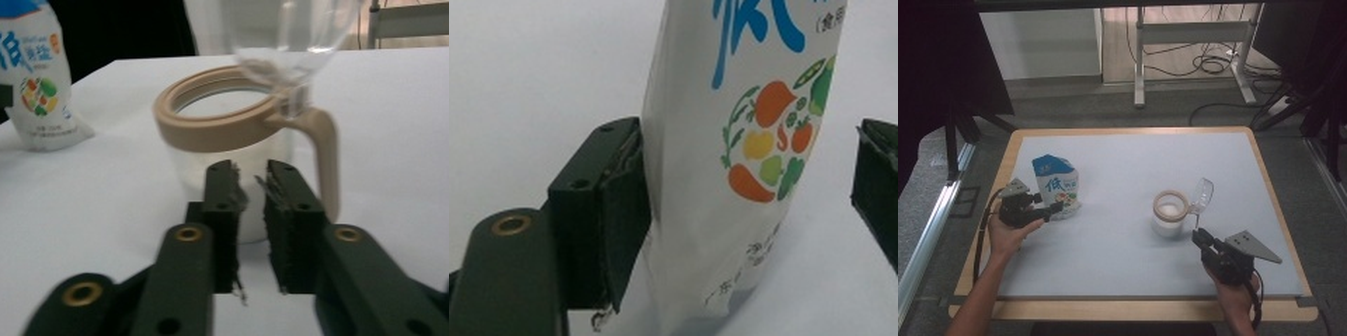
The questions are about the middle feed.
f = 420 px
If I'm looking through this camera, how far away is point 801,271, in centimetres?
~16.4 centimetres

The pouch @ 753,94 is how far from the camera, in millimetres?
~105 millimetres

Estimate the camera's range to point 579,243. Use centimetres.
~7.8 centimetres

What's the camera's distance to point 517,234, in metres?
~0.074 metres

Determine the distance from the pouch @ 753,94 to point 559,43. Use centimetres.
~16.6 centimetres

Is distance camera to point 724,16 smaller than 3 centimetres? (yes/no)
no

